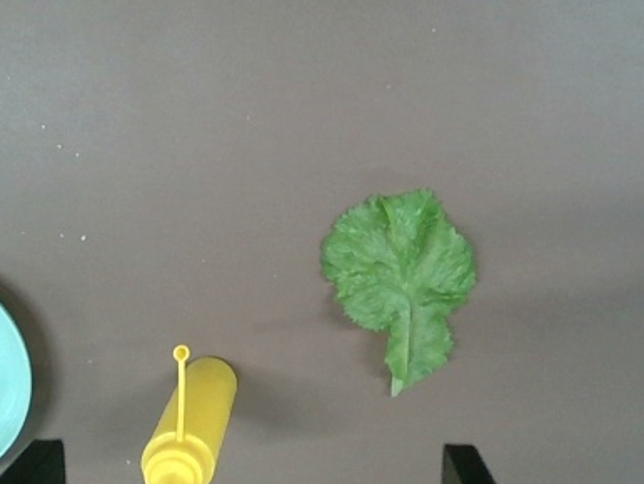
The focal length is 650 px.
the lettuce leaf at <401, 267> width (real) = 11.3 centimetres
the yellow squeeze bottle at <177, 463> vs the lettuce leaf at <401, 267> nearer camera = The yellow squeeze bottle
